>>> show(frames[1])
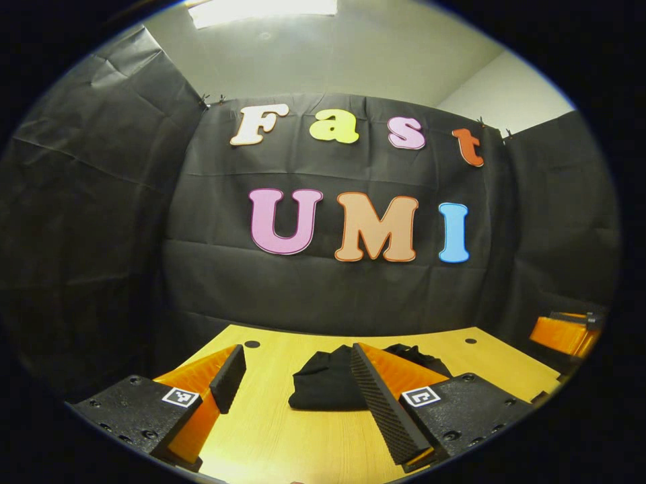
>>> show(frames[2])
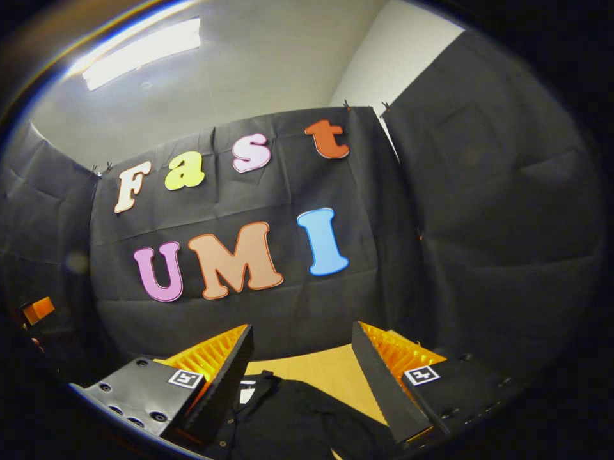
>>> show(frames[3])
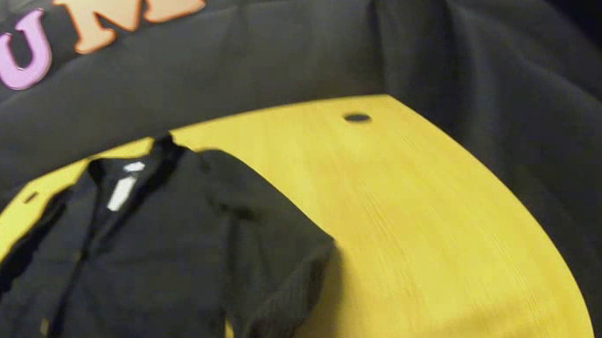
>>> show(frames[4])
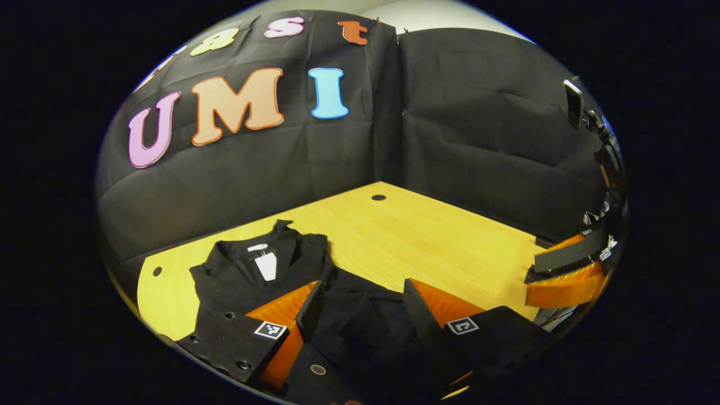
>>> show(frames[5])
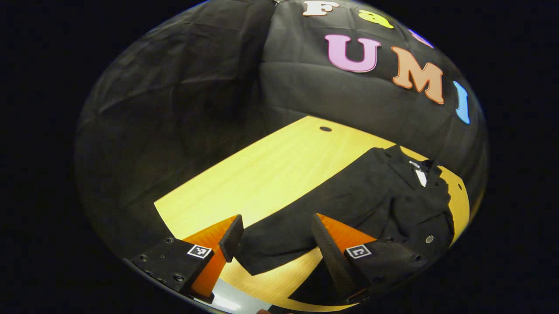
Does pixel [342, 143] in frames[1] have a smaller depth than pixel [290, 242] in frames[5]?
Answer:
no
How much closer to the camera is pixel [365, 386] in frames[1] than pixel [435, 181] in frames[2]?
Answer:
79.4cm
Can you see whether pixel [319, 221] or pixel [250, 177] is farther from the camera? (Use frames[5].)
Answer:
pixel [250, 177]
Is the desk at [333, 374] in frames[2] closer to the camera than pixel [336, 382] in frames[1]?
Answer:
no
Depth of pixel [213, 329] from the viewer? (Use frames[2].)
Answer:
~73.4cm
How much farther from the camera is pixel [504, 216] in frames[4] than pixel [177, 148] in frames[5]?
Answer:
16.2cm
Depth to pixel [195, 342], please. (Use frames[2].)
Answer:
~70.1cm
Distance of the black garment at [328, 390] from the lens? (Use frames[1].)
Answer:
~39.1cm
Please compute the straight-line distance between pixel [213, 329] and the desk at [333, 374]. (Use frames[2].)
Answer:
~53.7cm
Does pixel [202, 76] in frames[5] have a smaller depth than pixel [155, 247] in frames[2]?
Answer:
yes
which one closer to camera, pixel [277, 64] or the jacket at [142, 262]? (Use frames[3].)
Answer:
the jacket at [142, 262]
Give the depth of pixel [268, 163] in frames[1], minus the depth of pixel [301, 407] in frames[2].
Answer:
53.7cm
